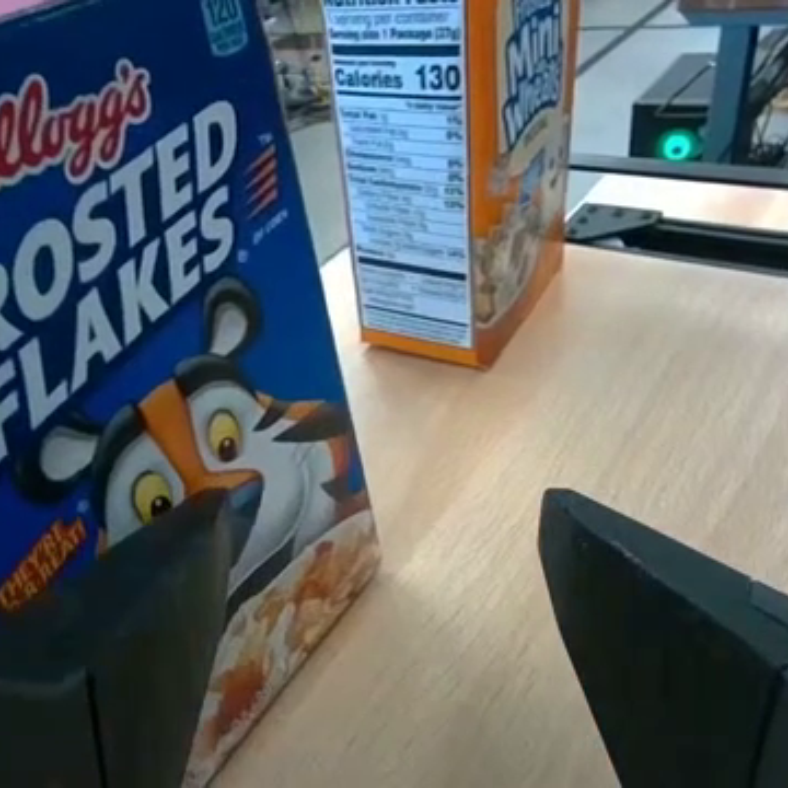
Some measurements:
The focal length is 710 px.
To center the blue box at (64, 329) on the tool axis, the gripper moves 4.0 centimetres left and 3.6 centimetres up.
The in-plane displacement between the gripper axis and the orange box at (469, 178) amounts to 2.3 centimetres right and 4.7 centimetres up.
Straight-line range from the fingertips to the shelf board at (677, 375): 12.2 centimetres.
The remaining forward travel before the fingers are even with the orange box at (469, 178) is 8.4 centimetres.
